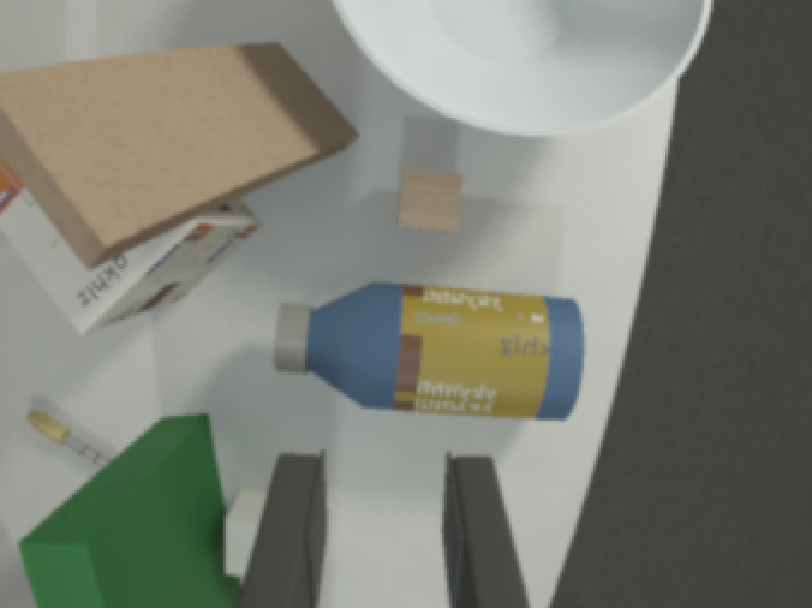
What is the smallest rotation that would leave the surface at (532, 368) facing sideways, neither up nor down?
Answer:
90°
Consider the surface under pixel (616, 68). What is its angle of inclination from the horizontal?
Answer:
56°
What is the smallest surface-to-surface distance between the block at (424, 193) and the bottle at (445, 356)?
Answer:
0.024 meters
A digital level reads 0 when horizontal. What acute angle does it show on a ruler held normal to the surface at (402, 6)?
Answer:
38°
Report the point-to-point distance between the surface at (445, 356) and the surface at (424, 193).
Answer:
0.071 meters
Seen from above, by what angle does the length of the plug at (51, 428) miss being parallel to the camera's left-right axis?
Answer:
29°
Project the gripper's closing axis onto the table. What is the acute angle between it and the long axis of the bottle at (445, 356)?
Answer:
4°
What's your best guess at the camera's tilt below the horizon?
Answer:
83°
